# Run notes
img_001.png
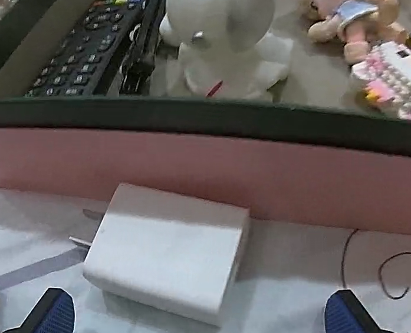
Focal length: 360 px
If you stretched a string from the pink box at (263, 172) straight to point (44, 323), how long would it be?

80 mm

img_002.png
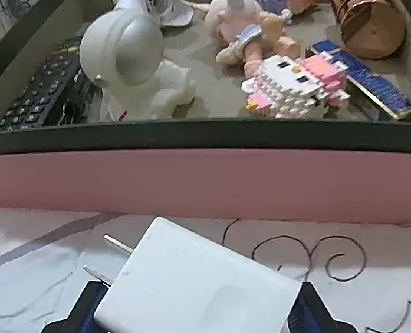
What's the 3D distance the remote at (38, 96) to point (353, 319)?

229 mm

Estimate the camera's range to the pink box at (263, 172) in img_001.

113 mm

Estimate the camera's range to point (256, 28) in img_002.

209 mm

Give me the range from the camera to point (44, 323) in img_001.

87 mm

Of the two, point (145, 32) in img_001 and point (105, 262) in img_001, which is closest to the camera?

point (105, 262) in img_001

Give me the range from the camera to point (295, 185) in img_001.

115 mm

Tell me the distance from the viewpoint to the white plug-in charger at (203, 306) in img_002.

96 mm

